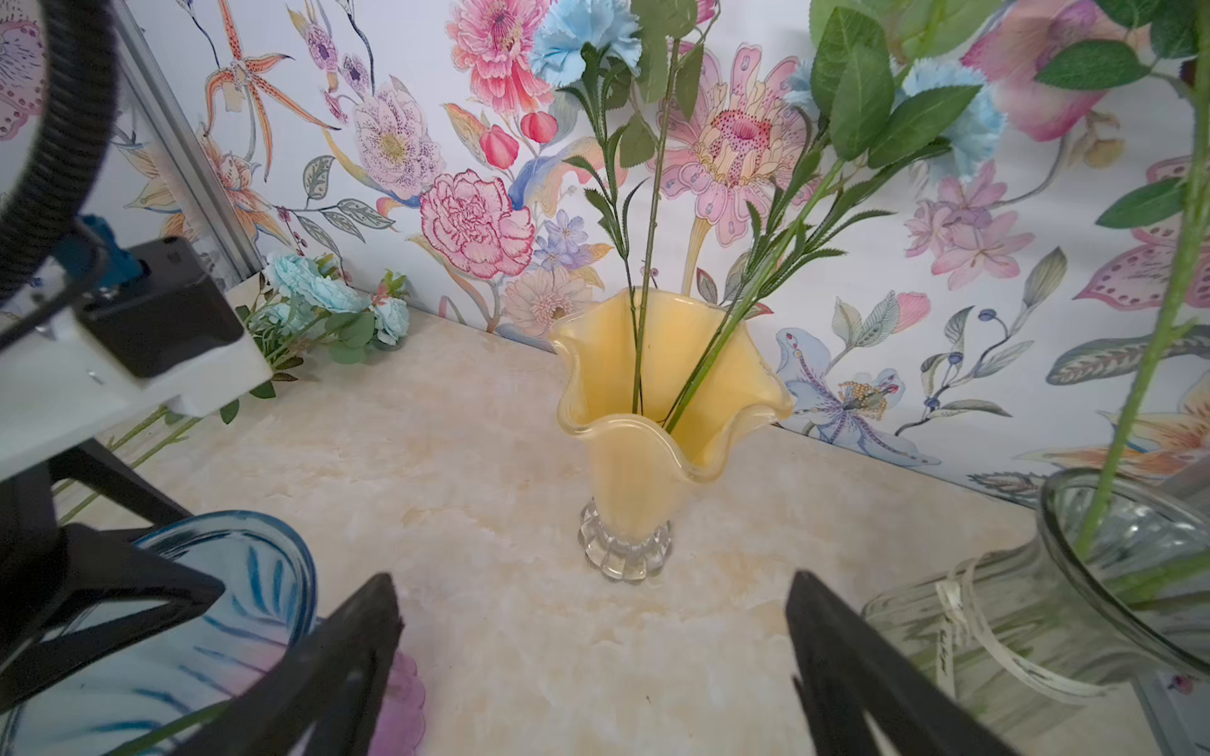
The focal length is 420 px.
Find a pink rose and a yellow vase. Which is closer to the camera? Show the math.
Pink rose: at (472, 224), depth ~ 50.5 cm
Yellow vase: at (649, 465), depth ~ 23.9 cm
Depths: 23.9 < 50.5
Closer to the camera: yellow vase
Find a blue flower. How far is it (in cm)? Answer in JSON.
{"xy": [977, 130], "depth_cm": 21.5}
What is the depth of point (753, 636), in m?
0.365
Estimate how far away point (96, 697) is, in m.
0.163
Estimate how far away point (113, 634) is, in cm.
15.2
